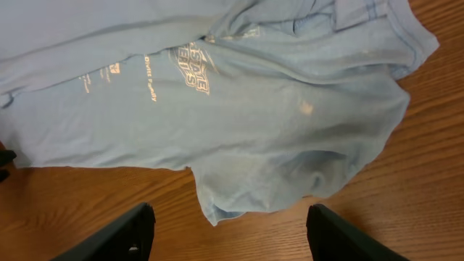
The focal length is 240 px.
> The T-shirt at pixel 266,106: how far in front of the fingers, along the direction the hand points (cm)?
Around 19.7 centimetres forward.
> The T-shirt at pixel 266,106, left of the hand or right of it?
Pretty sure it's right.
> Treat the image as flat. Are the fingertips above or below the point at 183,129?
The fingertips appear below the point at 183,129 in the image.
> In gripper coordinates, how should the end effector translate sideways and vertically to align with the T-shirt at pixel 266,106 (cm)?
It's 4.2 centimetres right and 2.1 centimetres down.
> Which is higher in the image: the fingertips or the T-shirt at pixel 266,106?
In the image, the T-shirt at pixel 266,106 appears higher than the fingertips.
